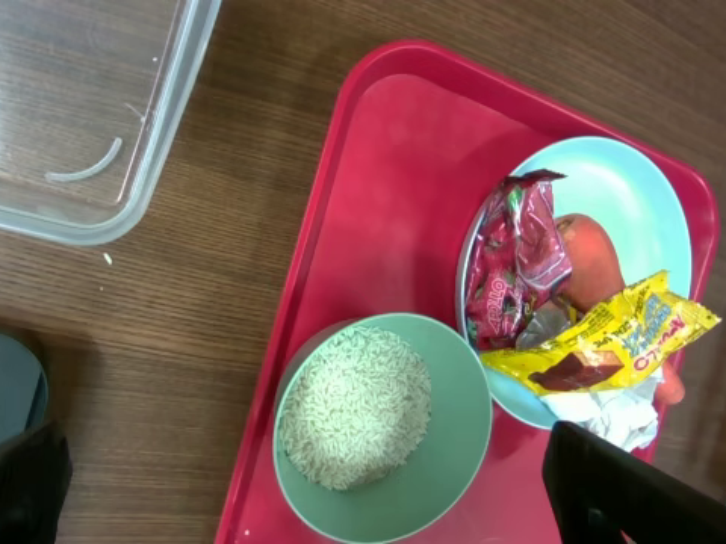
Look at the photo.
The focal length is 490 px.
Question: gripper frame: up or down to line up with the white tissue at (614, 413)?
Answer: Down

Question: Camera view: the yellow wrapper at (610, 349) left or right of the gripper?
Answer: Right

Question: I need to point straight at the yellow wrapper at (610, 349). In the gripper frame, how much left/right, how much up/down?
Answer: Right: 15.3 cm and down: 7.2 cm

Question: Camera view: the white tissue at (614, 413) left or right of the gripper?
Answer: Right

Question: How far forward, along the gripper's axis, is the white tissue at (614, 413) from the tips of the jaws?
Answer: 14.4 cm

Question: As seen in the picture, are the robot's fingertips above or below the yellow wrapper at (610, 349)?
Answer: Below

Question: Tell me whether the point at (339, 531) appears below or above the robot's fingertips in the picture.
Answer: Below

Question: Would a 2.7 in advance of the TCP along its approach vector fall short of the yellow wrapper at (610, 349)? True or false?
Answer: True

